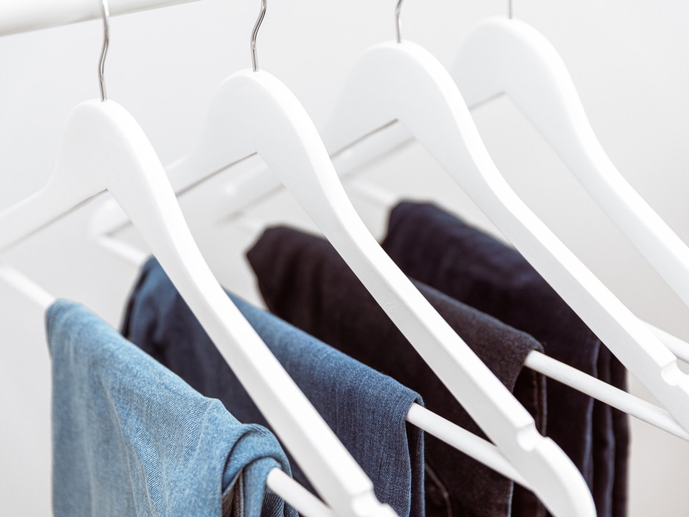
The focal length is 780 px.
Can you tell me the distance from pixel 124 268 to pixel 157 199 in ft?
1.60

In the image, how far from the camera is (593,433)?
0.61 meters

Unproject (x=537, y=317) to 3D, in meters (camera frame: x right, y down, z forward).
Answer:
(0.16, 0.05, 0.63)

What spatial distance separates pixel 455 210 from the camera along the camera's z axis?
3.42ft

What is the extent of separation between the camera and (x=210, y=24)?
2.71 ft

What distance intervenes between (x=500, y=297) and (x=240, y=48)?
405 mm

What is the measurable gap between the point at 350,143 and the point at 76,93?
0.35 meters

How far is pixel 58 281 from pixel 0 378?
0.12m

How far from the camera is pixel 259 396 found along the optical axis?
15.2 inches

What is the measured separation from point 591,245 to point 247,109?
72 centimetres

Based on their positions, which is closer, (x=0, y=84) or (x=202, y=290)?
(x=202, y=290)

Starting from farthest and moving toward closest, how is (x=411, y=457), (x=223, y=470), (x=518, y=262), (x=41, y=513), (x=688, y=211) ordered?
(x=688, y=211) → (x=41, y=513) → (x=518, y=262) → (x=411, y=457) → (x=223, y=470)

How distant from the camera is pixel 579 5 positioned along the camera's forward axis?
3.17 feet

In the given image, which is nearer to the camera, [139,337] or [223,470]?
[223,470]

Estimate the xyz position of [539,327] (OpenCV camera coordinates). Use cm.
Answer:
(16, 6, 63)

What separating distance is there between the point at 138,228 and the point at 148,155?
0.05 m

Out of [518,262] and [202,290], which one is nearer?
[202,290]

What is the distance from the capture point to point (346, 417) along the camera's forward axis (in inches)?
20.5

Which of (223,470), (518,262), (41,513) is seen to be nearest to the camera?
(223,470)

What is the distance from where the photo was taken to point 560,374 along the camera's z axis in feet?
1.61

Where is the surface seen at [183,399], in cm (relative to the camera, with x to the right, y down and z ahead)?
(-9, 8, 45)

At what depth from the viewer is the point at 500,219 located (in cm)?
48

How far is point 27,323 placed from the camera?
848 mm
